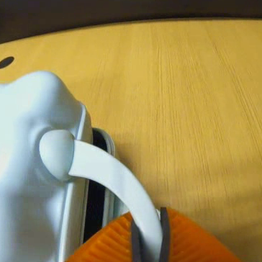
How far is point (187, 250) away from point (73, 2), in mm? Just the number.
611
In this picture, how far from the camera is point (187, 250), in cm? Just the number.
9.5
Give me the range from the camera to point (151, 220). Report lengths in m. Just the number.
0.119
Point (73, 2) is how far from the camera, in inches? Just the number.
19.3
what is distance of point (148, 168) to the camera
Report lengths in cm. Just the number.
29.9
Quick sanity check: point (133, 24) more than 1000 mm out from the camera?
no
